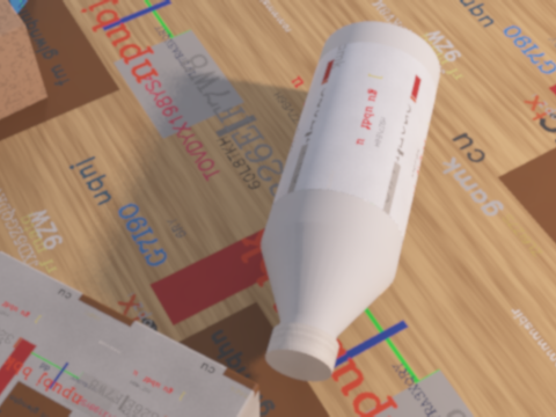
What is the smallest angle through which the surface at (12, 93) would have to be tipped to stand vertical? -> 0°.
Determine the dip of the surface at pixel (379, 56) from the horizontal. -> 2°.
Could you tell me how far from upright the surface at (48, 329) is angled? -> 90°.
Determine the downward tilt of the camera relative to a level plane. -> 57°.
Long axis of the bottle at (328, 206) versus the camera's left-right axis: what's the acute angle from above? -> 75°.
